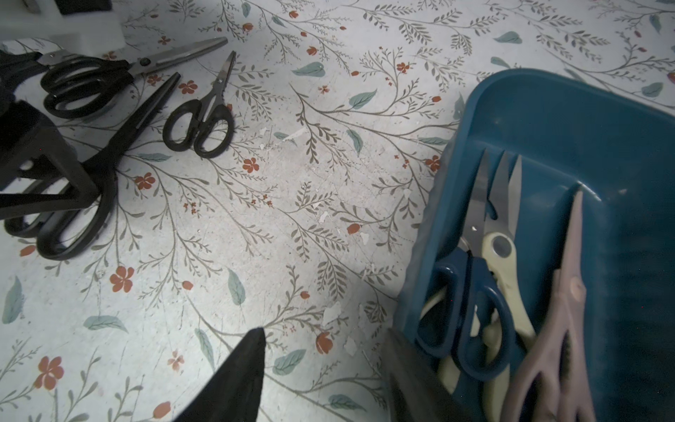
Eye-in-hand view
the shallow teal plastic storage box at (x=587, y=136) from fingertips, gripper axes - 190 mm right, 53 mm up and 116 mm forward
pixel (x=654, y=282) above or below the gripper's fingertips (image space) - Above
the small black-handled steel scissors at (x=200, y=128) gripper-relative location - 116 mm left, 51 mm up and 157 mm forward
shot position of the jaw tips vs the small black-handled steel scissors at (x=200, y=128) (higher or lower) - Lower
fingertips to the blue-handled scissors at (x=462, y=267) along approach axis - 64 mm
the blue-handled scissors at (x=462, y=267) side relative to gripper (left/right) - Right
